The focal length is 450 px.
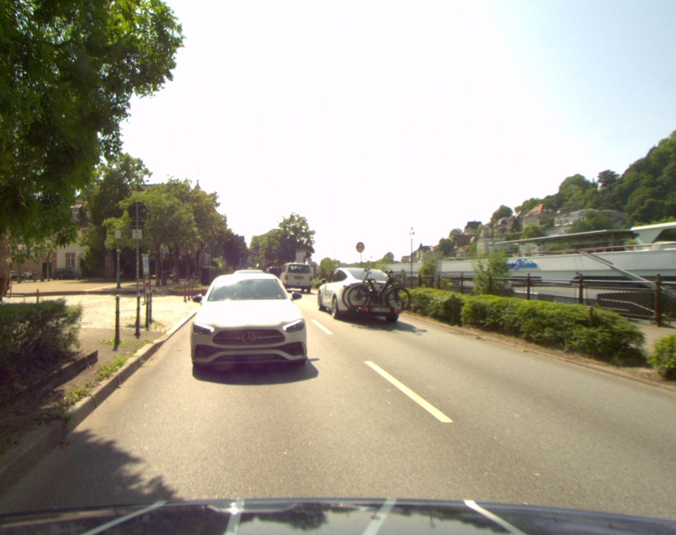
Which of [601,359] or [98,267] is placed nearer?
[601,359]

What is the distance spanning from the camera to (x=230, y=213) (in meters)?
50.5

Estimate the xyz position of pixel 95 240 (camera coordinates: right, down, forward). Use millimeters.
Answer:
(-26157, -2883, 43444)

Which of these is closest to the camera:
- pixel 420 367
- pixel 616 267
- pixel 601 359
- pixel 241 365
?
pixel 241 365

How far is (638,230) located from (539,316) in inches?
881

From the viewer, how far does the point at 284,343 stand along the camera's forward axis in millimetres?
6498

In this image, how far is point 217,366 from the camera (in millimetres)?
6210

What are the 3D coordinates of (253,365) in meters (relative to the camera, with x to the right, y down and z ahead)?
(-1.27, 1.41, 6.28)

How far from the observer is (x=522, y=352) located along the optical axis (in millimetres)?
10363

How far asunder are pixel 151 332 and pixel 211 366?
5210 millimetres

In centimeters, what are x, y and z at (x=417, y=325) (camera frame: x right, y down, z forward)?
(220, 180, 1459)

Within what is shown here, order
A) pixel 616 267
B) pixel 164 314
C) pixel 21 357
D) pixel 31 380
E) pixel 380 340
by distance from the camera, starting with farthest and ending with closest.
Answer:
pixel 616 267
pixel 164 314
pixel 380 340
pixel 31 380
pixel 21 357

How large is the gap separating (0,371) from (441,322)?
12485 mm

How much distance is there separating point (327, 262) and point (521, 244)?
23.6 metres

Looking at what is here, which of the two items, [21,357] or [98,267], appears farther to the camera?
[98,267]

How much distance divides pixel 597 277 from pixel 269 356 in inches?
1026

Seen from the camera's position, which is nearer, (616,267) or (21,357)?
(21,357)

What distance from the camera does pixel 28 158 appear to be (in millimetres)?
3971

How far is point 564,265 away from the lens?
29.8 m

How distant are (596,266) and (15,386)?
2872cm

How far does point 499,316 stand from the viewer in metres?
11.7

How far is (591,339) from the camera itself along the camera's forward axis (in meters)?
8.85

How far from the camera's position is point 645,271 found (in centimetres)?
2514
